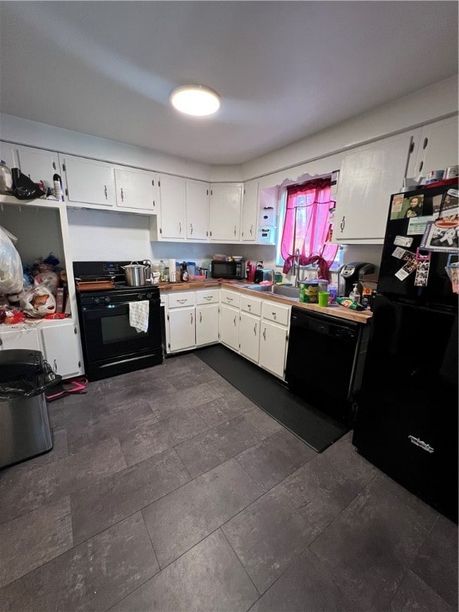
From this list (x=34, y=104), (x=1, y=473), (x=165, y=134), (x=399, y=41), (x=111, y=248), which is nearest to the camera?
(x=399, y=41)

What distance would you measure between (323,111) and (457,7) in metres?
0.92

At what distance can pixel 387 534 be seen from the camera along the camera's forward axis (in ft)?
4.04

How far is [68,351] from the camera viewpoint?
234cm

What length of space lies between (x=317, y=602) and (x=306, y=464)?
2.15 feet

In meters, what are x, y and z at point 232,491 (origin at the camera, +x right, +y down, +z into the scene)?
(0.02, 1.09, 1.43)

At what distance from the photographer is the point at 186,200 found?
10.2ft

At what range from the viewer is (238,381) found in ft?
8.43

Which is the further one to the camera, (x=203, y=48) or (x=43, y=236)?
(x=43, y=236)

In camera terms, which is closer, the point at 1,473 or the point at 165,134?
the point at 1,473

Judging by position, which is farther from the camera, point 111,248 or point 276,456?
point 111,248

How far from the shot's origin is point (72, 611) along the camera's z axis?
941mm

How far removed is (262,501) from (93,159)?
128 inches

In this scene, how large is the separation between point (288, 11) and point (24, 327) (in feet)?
8.94

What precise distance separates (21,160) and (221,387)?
2797 millimetres

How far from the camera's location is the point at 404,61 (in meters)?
1.38

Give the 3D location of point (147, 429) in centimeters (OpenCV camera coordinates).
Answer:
(-63, 95, 189)

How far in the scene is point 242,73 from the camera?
1.51 meters

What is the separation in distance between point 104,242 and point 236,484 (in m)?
2.81

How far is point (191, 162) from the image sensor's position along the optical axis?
10.0 ft

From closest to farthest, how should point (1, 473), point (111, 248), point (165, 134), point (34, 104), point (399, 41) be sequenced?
point (399, 41) < point (1, 473) < point (34, 104) < point (165, 134) < point (111, 248)

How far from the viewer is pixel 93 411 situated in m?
2.06

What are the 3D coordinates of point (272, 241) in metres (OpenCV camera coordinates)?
(0.56, -0.85, 3.18)
